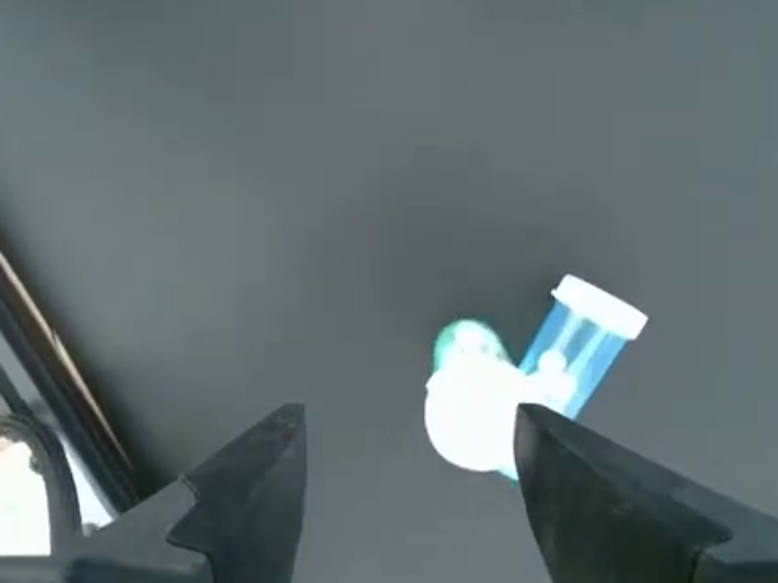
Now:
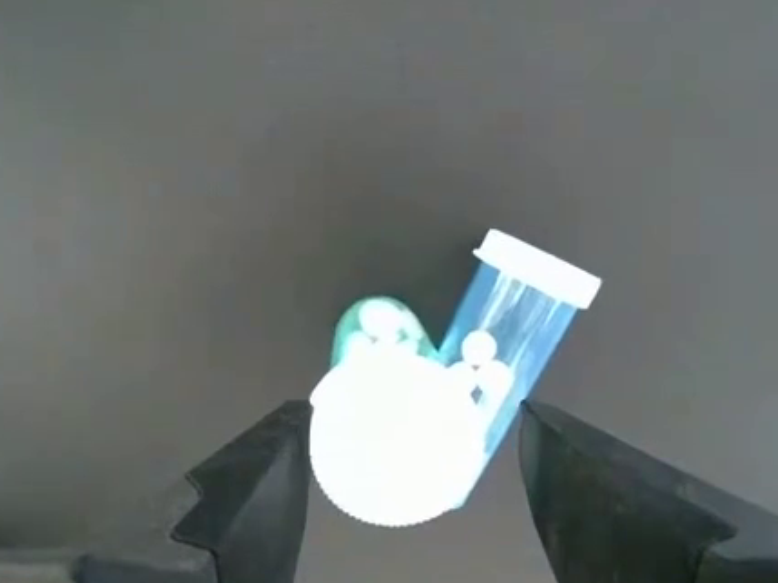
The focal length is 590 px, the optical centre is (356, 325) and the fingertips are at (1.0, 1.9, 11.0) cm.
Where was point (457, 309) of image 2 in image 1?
[538, 332]
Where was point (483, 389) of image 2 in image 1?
[552, 394]
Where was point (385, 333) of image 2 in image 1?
[472, 348]
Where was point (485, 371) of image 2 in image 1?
[554, 380]
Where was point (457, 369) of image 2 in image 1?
[534, 377]
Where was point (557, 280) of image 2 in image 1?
[614, 317]
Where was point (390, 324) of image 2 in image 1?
[477, 341]
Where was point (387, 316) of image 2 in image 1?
[474, 336]
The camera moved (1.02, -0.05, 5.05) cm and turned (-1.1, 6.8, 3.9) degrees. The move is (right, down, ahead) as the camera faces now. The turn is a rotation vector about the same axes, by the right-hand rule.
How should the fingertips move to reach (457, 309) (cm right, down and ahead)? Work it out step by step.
Same point in image 1: (538, 332)
Lens distortion: small
Without the rotation = (538, 332) rotated by (1.1, -6.8, -3.9) degrees = (463, 311)
Shift in x = 463 - 457 = 6 px, too small to triangulate
Estimated depth ≈ 13.1 cm
Right of the camera = (x - centre x) × depth / focal length = (457 - 356) × 13.1 / 590 = 2.2 cm
Down from the camera = (y - centre y) × depth / focal length = (309 - 325) × 13.1 / 590 = -0.4 cm
From the fingertips = (right, down, depth) - fingertips = (2.2, -0.4, 13.1) - (1.0, 1.9, 11.0) = (1.2, -2.3, 2.1) cm
Between the fingers? no
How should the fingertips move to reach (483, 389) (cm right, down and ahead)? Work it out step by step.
Same point in image 1: (552, 394)
Lens distortion: small
Without the rotation = (552, 394) rotated by (1.1, -6.8, -3.9) degrees = (480, 370)
Shift in y = 370 - 389 = -19 px
Pixels from centre = 370 - 325 = 45 px
Depth = (focal length × move down - pixels from centre × move ahead) / shift = (590 × (-0.05) - 45 × 5.05) / (-19) = (-29.5 - 227.25) / (-19) = -256.75 / (-19) = 13.5 cm
Right of the camera = (x - centre x) × depth / focal length = (483 - 356) × 13.5 / 590 = 2.9 cm
Down from the camera = (y - centre y) × depth / focal length = (389 - 325) × 13.5 / 590 = 1.5 cm
From the fingertips = (right, down, depth) - fingertips = (2.9, 1.5, 13.5) - (1.0, 1.9, 11.0) = (1.9, -0.4, 2.5) cm
Between the fingers? no
